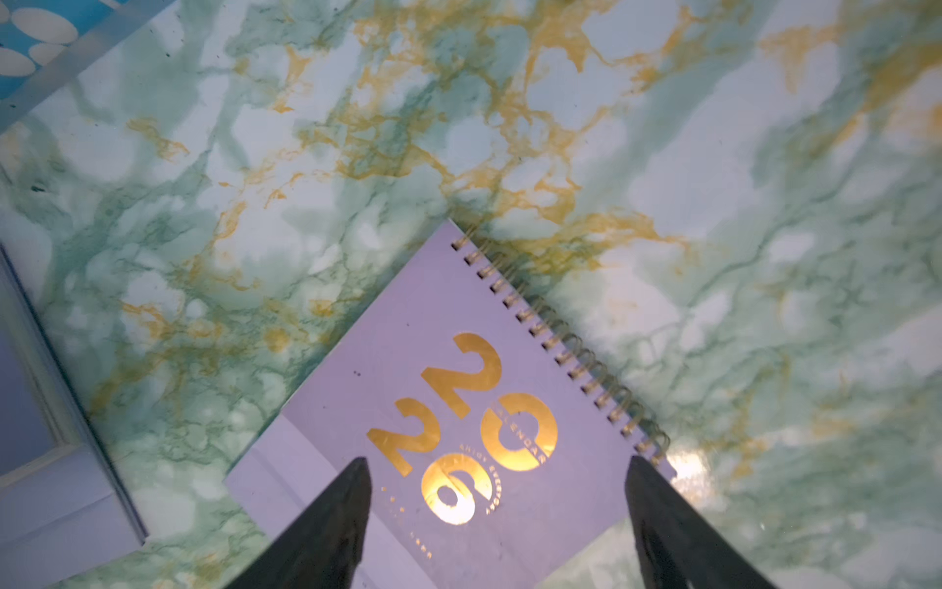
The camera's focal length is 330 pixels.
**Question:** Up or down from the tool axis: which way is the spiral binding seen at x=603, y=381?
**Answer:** down

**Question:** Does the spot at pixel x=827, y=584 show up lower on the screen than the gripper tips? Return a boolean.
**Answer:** true

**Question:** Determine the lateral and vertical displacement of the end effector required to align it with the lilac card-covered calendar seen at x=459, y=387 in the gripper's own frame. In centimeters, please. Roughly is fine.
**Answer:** 2 to the left; 3 down

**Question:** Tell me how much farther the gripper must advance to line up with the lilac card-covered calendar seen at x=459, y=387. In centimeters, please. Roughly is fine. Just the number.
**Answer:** 6

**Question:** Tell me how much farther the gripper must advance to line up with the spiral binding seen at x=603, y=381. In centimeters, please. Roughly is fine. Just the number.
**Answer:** 6

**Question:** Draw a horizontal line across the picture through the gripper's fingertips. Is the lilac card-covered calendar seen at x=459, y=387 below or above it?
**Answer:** above

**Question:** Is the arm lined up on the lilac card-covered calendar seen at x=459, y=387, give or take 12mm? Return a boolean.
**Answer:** false

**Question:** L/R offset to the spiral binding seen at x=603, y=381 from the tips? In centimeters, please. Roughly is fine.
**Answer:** 5 to the right

